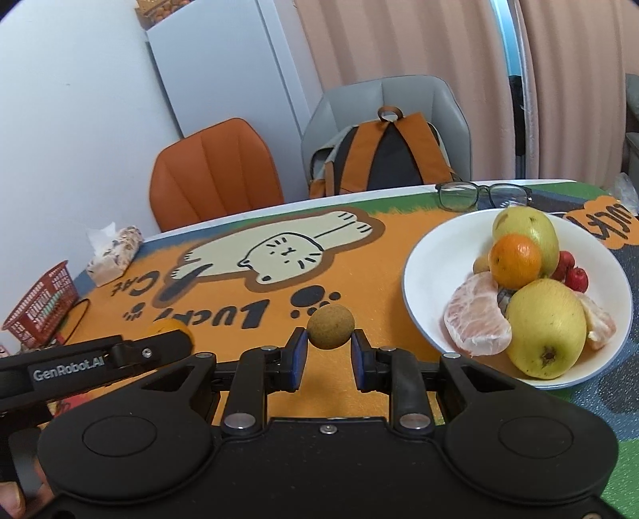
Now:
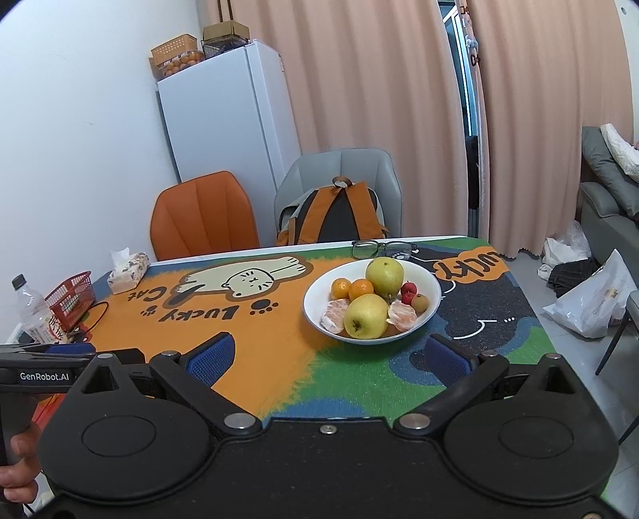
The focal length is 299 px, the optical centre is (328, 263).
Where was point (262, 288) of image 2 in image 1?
[305, 266]
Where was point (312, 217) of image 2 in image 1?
[355, 159]
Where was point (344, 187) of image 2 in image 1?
[393, 120]
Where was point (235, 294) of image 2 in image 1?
[260, 279]
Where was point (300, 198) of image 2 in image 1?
[335, 138]
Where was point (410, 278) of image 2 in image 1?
[562, 244]
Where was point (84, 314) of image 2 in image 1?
[63, 319]
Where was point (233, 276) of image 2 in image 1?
[254, 247]
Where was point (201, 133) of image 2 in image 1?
[203, 79]
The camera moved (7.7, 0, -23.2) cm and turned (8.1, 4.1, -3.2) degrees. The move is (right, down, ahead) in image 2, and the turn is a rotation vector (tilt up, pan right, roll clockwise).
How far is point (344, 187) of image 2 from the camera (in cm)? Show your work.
Same point in image 1: (393, 120)
Lens distortion: too large to triangulate
Estimated depth: about 97.3 cm
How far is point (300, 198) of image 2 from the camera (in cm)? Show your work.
Same point in image 1: (335, 138)
Lens distortion: too large to triangulate
Estimated depth: about 104.1 cm
